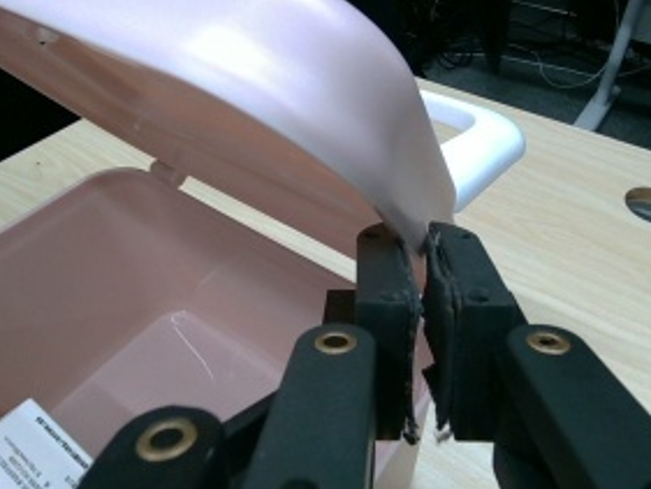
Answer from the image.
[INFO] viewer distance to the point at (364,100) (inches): 3.4
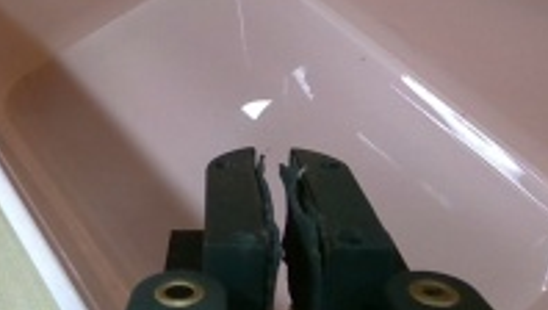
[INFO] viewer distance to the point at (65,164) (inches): 9.3
